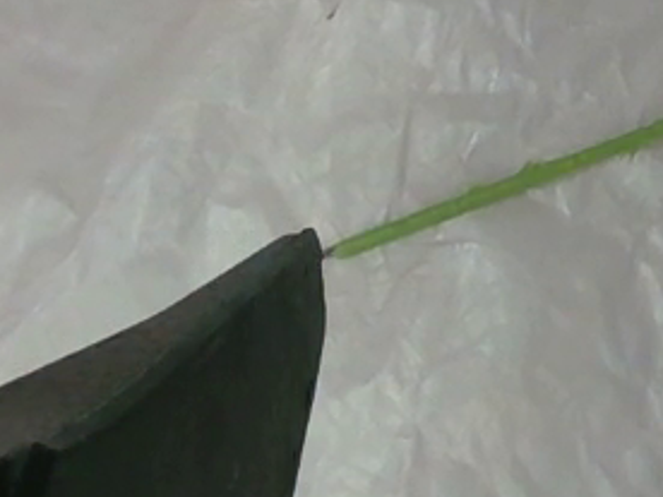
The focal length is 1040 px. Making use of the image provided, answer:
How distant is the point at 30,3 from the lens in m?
0.339

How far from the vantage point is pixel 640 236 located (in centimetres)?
28.2

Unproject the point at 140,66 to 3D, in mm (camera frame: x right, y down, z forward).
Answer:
(-55, -55, 327)

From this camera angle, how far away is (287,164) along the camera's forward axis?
31.3cm

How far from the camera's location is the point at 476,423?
0.955ft

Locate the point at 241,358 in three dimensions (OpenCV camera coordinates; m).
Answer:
(-0.009, 0.012, 0.118)

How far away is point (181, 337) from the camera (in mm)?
109

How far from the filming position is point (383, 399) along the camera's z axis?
299 millimetres

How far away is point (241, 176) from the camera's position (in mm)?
316

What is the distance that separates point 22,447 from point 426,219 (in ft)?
0.733

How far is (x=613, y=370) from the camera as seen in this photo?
0.281 m

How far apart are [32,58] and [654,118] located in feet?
0.617

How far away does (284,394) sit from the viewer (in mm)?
136

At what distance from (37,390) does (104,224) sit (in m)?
0.229

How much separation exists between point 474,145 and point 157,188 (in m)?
0.094

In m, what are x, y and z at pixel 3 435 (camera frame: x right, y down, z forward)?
(-0.024, 0.014, 0.087)
